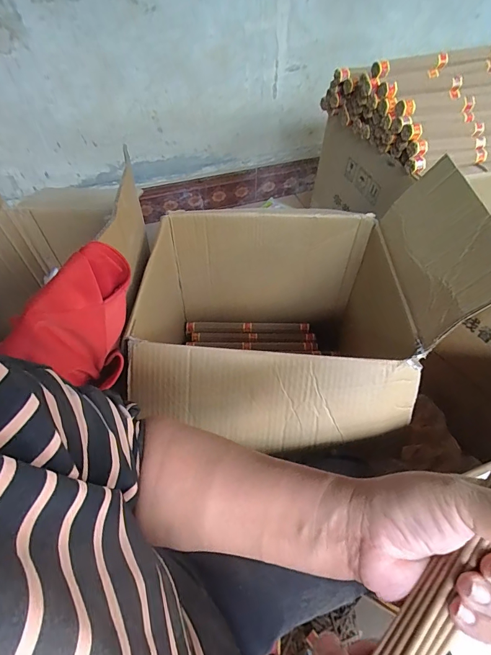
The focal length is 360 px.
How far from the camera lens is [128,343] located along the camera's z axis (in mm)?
506

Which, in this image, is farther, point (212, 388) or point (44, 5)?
point (44, 5)

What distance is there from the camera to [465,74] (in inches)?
31.55

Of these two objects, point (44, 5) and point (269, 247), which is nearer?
point (269, 247)

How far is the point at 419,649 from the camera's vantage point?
175mm

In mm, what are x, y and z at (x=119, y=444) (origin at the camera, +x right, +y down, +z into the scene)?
(-86, 80, 243)

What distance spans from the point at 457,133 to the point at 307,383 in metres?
0.67

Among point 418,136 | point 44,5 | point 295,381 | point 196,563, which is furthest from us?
point 44,5

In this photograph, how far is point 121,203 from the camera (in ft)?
1.88

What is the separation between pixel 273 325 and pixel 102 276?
0.51 m

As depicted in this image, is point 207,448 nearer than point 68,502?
No

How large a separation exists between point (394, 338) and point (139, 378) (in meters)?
0.48

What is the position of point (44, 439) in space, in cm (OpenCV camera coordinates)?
(-9.6, 5.4, 17.1)

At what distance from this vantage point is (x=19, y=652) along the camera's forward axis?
121 mm

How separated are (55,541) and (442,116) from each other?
0.96 metres

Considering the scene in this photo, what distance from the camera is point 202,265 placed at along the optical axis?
77.9 cm

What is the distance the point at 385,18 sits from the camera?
110.2 centimetres

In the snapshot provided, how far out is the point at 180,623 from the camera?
0.624ft

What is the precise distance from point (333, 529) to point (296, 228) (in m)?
0.59

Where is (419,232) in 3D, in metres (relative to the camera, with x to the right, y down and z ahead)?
(0.279, -0.153, 0.570)

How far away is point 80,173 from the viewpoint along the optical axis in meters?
1.13

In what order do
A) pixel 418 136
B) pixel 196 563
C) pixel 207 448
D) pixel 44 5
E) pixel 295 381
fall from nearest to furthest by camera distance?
pixel 207 448, pixel 196 563, pixel 295 381, pixel 418 136, pixel 44 5

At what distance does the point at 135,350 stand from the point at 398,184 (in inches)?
27.79
